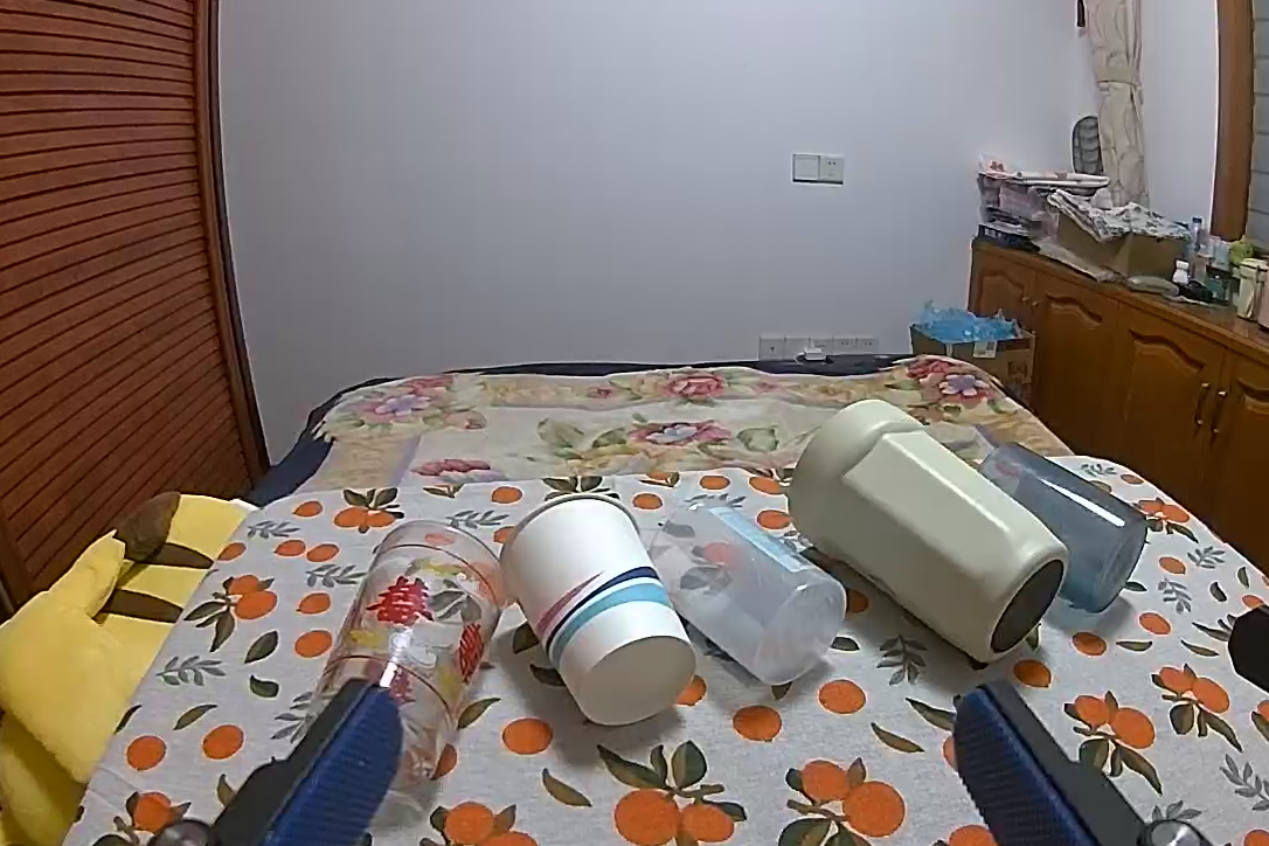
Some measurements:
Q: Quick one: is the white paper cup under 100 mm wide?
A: Yes
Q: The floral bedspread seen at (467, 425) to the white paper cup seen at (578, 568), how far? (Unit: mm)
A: As the crow flies, the floral bedspread seen at (467, 425) to the white paper cup seen at (578, 568) is 998 mm.
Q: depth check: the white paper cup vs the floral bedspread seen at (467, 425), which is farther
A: Of the white paper cup and the floral bedspread seen at (467, 425), the camera is farther from the floral bedspread.
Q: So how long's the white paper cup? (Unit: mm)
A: The actual length of the white paper cup is close to 104 mm.
